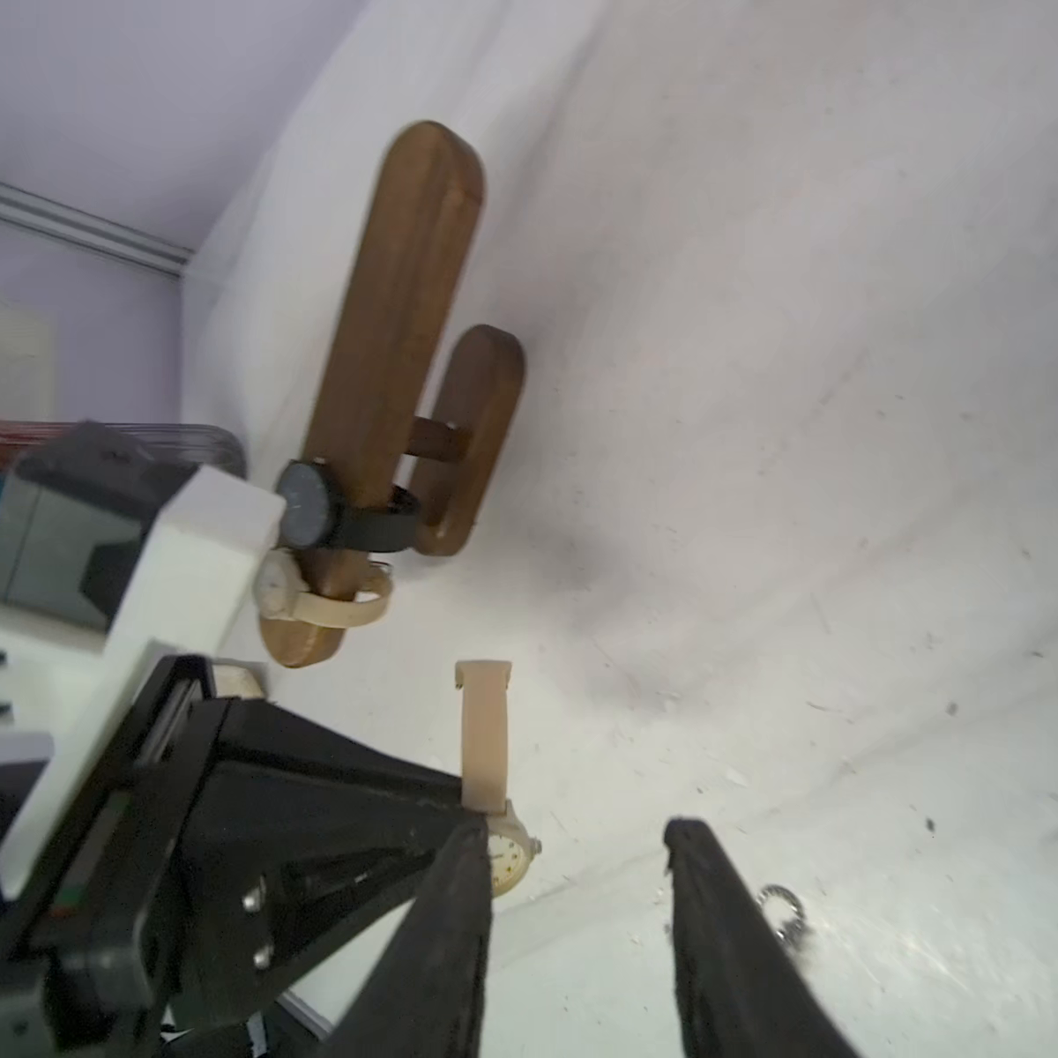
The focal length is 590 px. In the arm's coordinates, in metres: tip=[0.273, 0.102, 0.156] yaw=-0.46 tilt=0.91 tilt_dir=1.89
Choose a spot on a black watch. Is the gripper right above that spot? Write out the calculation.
Black watch: at (323, 523)
Spot straight below the gripper: (860, 724)
Offset right in the image: about -0.206 m
Offset up in the image: about 0.071 m
Image right, in the arm's axes = (cos(yaw), sin(yaw)) = (cos(-0.46), sin(-0.46)) = (0.896, -0.444)
Image up, in the arm's axes = (-sin(yaw), cos(yaw)) = (0.444, 0.896)
Move = offset right * image right + offset up * image up = -0.206 * (0.896, -0.444) + 0.071 * (0.444, 0.896) = (-0.153, 0.155) m
Target = tip + move = (0.273, 0.102) + (-0.153, 0.155) = (0.120, 0.257) m
Length of the move = sqrt((-0.153)^2 + 0.155^2) = 0.218 m
Lined up (within 0.02 m)? 0.218 >= 0.02, so no
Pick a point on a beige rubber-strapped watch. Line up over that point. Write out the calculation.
Beige rubber-strapped watch: at (481, 677)
Spot straight below the gripper: (860, 724)
Offset right in the image: about -0.095 m
Offset up in the image: about 0.014 m
Image right, in the arm's axes = (cos(yaw), sin(yaw)) = (cos(-0.46), sin(-0.46)) = (0.896, -0.444)
Image up, in the arm's axes = (-sin(yaw), cos(yaw)) = (0.444, 0.896)
Move = offset right * image right + offset up * image up = -0.095 * (0.896, -0.444) + 0.014 * (0.444, 0.896) = (-0.079, 0.055) m
Target = tip + move = (0.273, 0.102) + (-0.079, 0.055) = (0.194, 0.157) m
Length of the move = sqrt((-0.079)^2 + 0.055^2) = 0.096 m
Already lined up (within 0.02 m)? 0.096 >= 0.02, so no
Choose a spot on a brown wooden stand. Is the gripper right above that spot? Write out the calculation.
Brown wooden stand: at (428, 192)
Spot straight below the gripper: (860, 724)
Offset right in the image: about -0.134 m
Offset up in the image: about 0.197 m
Image right, in the arm's axes = (cos(yaw), sin(yaw)) = (cos(-0.46), sin(-0.46)) = (0.896, -0.444)
Image up, in the arm's axes = (-sin(yaw), cos(yaw)) = (0.444, 0.896)
Move = offset right * image right + offset up * image up = -0.134 * (0.896, -0.444) + 0.197 * (0.444, 0.896) = (-0.033, 0.236) m
Target = tip + move = (0.273, 0.102) + (-0.033, 0.236) = (0.240, 0.338) m
Length of the move = sqrt((-0.033)^2 + 0.236^2) = 0.238 m
Lined up (within 0.02 m)? 0.238 >= 0.02, so no
